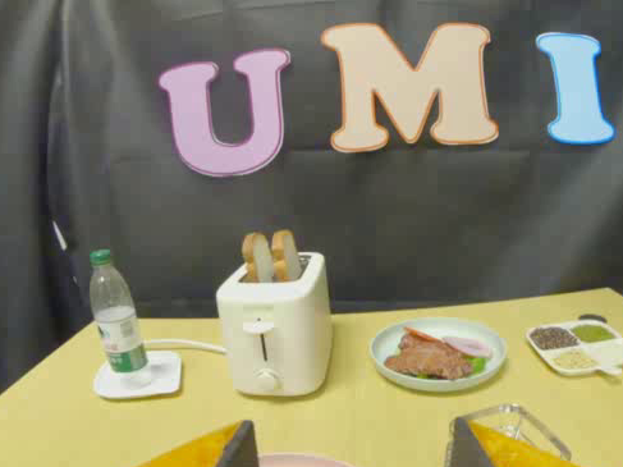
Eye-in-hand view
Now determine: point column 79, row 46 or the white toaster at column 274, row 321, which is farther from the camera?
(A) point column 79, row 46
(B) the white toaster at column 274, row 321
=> (A) point column 79, row 46
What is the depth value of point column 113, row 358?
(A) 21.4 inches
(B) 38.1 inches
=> (A) 21.4 inches
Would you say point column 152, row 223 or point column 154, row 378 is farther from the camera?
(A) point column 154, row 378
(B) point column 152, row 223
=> (B) point column 152, row 223
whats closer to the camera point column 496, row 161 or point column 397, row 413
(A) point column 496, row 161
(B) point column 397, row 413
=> (B) point column 397, row 413
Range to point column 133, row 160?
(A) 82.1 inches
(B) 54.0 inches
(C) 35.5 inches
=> (C) 35.5 inches
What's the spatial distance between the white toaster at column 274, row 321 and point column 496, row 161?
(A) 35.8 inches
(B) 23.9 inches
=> (B) 23.9 inches
